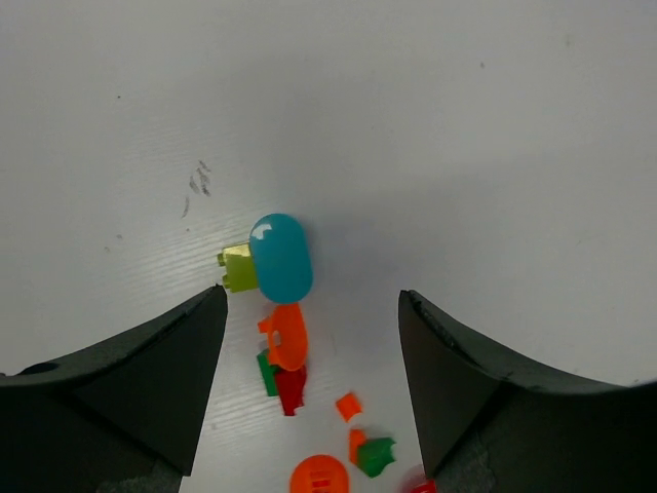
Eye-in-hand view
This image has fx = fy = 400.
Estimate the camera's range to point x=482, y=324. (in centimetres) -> The camera sees point x=482, y=324 at a depth of 32.9 cm.
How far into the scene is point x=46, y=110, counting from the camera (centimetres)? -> Point x=46, y=110 is at a depth of 28.7 cm.
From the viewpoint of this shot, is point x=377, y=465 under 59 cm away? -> yes
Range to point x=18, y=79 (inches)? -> Looking through the camera, point x=18, y=79 is about 11.2 in away.
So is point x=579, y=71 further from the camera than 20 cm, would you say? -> yes
